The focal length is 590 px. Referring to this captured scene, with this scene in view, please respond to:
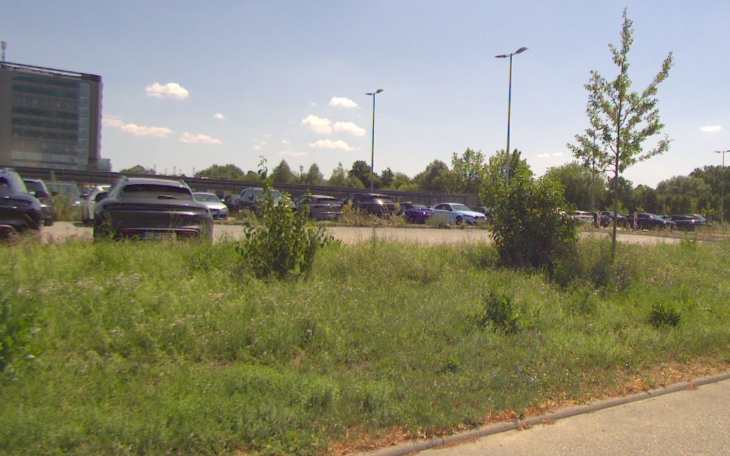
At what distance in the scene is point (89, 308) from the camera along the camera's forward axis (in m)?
6.01

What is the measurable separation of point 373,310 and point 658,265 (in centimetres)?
608

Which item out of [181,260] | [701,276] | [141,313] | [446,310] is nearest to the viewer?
[141,313]

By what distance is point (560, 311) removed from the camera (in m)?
7.12

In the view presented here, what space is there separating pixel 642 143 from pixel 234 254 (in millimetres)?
6951

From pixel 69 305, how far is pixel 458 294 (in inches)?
169

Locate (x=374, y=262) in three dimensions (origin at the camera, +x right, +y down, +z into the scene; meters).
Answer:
(0.16, 0.49, 8.76)

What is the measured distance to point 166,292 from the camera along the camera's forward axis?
623cm

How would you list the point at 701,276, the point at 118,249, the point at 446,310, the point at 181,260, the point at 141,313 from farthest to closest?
the point at 701,276 → the point at 118,249 → the point at 181,260 → the point at 446,310 → the point at 141,313

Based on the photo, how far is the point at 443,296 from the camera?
24.0ft

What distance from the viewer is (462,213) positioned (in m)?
34.2

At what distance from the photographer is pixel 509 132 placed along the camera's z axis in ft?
111

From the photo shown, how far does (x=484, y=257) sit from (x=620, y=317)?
3.41 meters

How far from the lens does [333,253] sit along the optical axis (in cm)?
922

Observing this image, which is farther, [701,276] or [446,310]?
[701,276]

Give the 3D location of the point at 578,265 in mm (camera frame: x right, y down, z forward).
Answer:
(3783, 643, 10101)

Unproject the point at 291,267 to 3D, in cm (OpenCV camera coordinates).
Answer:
(-97, 51, 807)

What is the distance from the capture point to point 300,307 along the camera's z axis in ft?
20.1

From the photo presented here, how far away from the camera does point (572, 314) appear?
278 inches

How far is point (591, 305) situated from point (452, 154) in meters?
68.4

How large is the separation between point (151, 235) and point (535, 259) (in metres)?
6.62

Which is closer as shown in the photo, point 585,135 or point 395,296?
point 395,296

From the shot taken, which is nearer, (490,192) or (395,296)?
(395,296)
